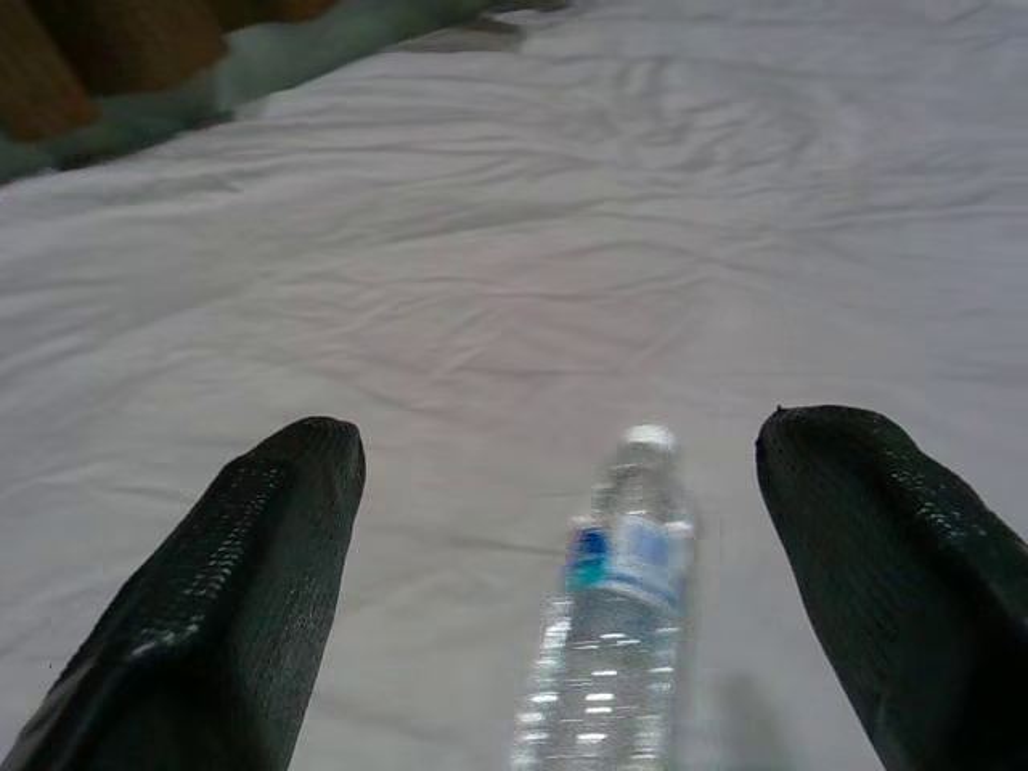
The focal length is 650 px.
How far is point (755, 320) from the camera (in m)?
0.444
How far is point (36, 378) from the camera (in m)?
0.478
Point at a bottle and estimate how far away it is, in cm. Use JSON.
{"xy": [601, 702], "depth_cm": 27.7}
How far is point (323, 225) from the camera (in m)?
0.583
